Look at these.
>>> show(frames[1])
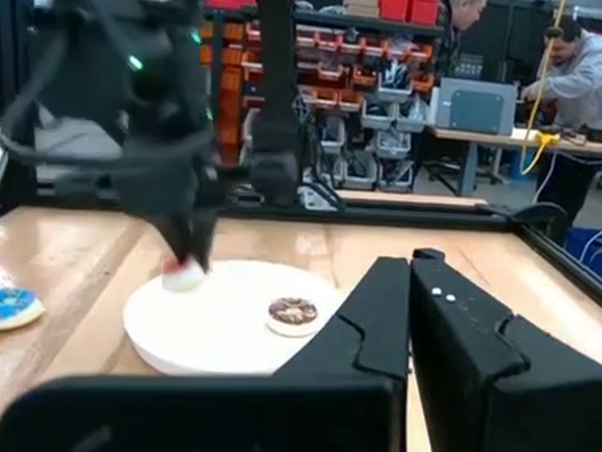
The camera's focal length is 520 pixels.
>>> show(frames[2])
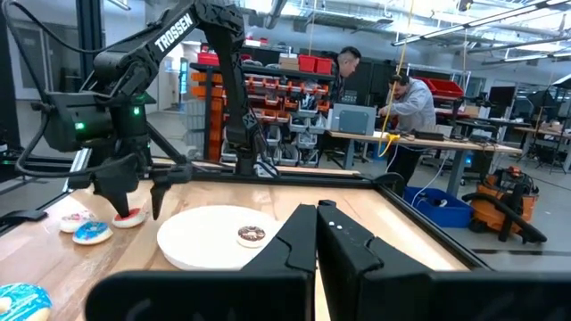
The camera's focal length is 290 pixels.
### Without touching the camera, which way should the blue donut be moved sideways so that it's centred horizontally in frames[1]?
right

